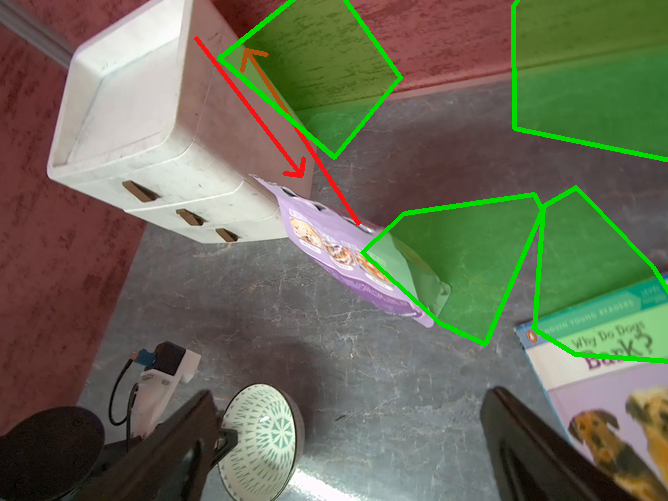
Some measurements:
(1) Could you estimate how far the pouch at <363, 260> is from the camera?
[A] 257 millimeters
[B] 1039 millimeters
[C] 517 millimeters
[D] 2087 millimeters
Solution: [A] 257 millimeters
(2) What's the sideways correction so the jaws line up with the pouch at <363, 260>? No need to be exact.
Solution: Right by 13 millimeters
